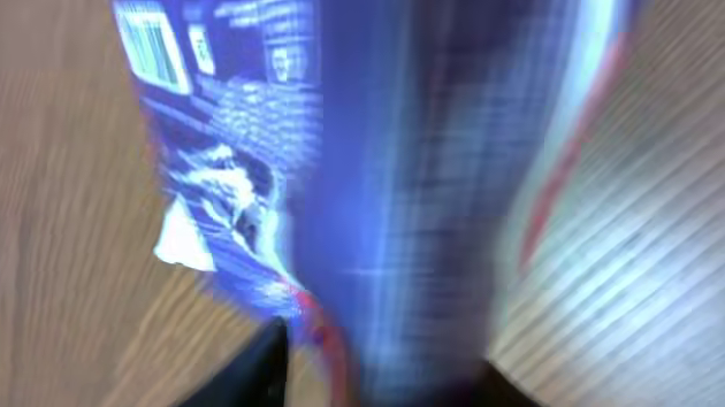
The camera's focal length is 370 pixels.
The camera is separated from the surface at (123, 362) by 30.5 cm.
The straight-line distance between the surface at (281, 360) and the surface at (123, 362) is 29.9 cm.
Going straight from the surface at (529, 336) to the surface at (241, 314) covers 18.3 cm.
